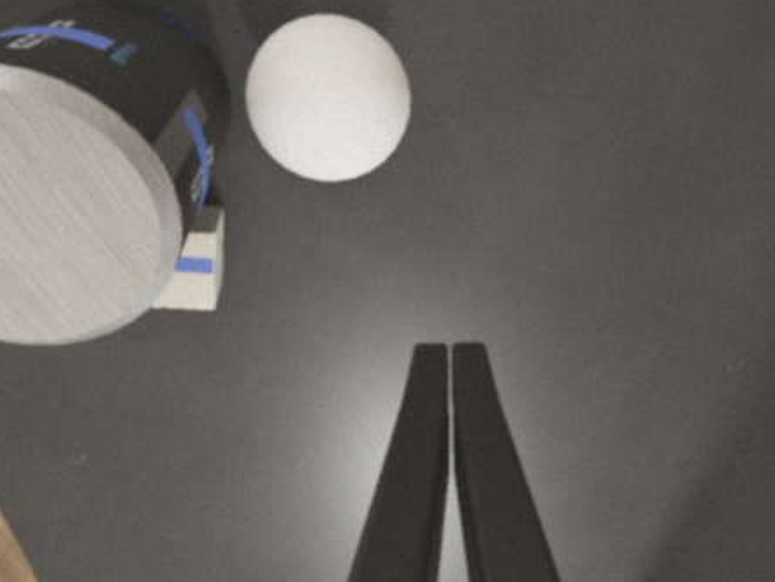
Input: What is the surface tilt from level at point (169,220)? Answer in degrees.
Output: 46°
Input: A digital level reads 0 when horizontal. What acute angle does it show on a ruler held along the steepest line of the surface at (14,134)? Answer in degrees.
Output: 0°
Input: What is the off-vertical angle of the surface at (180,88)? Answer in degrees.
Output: 0°
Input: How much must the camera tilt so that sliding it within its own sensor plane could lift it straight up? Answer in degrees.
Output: 58°
